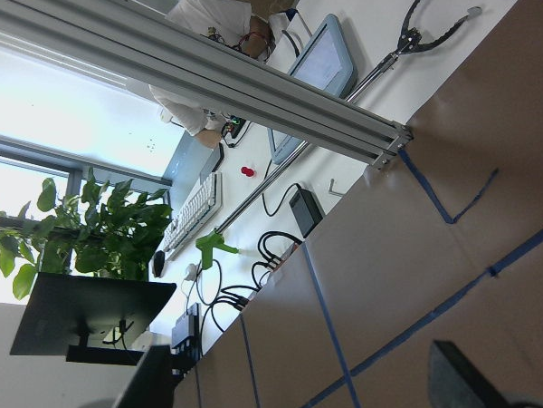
The camera sees the spot at (284, 175) at a depth of 98.7 cm.
Looking at the spot at (433, 298) and the spot at (354, 244), what sits nearer the lens is the spot at (433, 298).
The estimated depth of the spot at (349, 125) from the camera is 53.6 cm.
